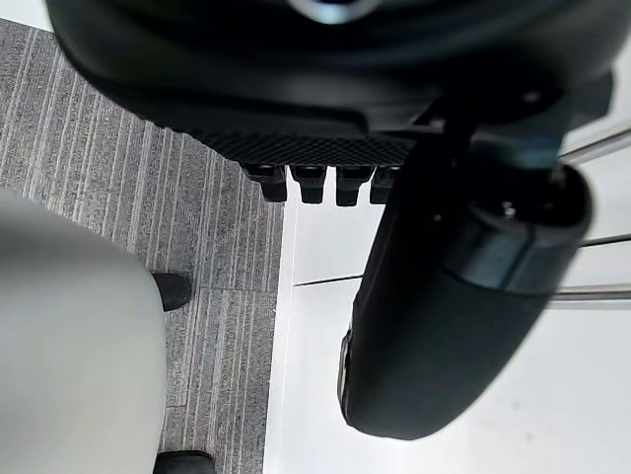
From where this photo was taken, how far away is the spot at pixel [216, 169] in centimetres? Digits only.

60.0

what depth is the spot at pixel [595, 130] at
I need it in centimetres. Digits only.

13.0

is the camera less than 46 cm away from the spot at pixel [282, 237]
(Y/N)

N

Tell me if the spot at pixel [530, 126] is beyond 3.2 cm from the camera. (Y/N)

Y

